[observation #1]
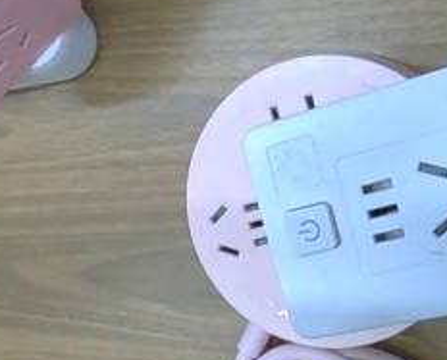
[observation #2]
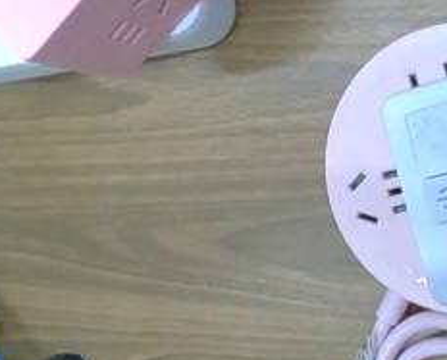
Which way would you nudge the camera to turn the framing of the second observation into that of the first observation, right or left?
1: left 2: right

2

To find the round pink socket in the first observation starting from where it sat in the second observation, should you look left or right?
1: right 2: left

2

